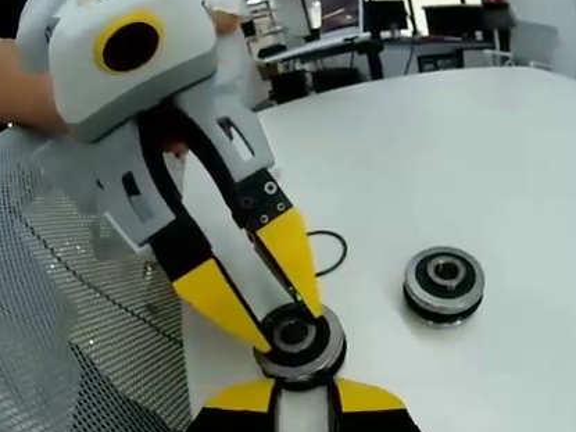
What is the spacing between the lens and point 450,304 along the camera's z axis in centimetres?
11.3

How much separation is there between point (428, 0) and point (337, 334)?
403.5 centimetres

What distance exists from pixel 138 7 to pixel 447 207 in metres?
0.22

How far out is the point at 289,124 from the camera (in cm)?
45.0

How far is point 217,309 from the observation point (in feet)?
0.37

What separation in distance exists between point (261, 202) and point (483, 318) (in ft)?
0.40

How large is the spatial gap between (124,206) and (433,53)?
2229 millimetres

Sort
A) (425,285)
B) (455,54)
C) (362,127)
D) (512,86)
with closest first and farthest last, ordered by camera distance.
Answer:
(425,285)
(362,127)
(512,86)
(455,54)

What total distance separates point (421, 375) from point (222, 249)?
0.17 meters

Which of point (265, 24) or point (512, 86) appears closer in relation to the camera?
point (512, 86)

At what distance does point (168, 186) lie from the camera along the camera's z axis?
13.1 cm

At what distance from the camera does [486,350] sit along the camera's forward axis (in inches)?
4.07

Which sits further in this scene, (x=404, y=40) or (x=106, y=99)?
(x=404, y=40)

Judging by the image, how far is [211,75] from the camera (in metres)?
0.14

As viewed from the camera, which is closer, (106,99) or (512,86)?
(106,99)

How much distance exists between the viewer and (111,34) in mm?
81

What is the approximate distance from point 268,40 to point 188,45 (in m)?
4.10

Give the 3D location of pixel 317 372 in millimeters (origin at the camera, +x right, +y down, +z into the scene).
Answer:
(11, 64, 108)

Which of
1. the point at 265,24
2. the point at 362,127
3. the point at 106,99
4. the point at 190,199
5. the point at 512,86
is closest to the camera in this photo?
the point at 106,99

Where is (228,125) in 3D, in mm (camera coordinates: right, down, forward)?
(-29, -44, 135)

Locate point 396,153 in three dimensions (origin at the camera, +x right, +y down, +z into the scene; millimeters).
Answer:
(111, -66, 285)

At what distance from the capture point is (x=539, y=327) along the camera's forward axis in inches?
3.93

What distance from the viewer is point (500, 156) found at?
0.779ft
